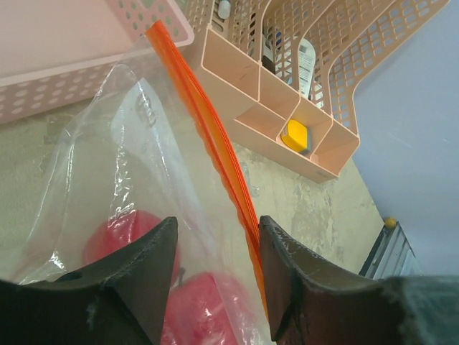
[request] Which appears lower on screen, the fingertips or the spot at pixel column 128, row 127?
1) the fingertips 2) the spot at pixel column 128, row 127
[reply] 1
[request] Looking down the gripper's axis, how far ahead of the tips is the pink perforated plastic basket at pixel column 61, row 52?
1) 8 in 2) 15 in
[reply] 1
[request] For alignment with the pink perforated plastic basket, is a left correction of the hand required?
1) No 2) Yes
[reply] 2
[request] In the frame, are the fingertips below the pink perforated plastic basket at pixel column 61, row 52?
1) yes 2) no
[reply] 1
